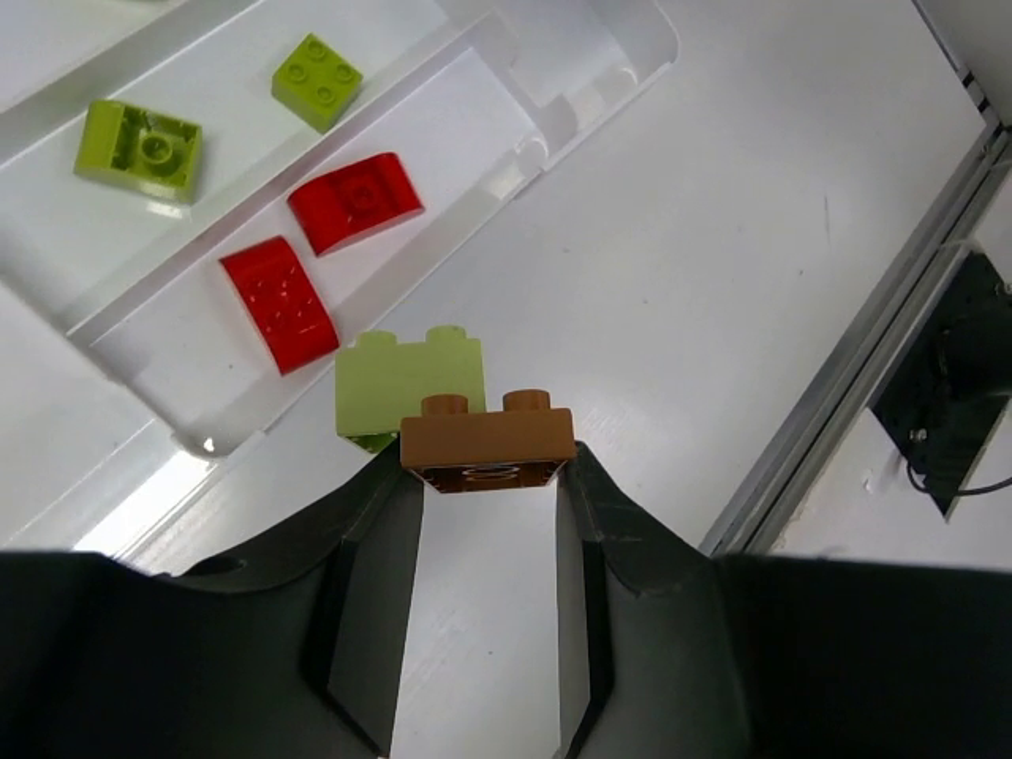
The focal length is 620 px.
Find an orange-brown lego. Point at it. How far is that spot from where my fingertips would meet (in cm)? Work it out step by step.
Where the fingertips would meet: at (480, 454), depth ≈ 14.9 cm
Orange-brown lego: at (462, 451), depth ≈ 11.3 cm
Forward = object depth − fingertip depth = 11.3 − 14.9 = -3.6 cm
Right of the fingertips ≈ -0.2 cm
Down from the fingertips ≈ -0.5 cm
Straight-line distance = √(forward² + right² + down²) = √((-3.6)² + (-0.2)² + (-0.5)²) = 3.6 cm
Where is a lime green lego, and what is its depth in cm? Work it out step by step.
Location: (135, 149)
Edge pixels: (131, 188), (152, 111)
Size in pixels = √((152 − 131)² + (188 − 111)²) = 80 px
Physical size ≈ 3.5 cm
Distance from the camera = focal length × physical size ÷ size in pixels = 620 × 3.5 ÷ 80 = 27.1 cm
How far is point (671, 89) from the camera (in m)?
0.418
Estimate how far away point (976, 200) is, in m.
0.543
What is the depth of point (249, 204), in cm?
29.0
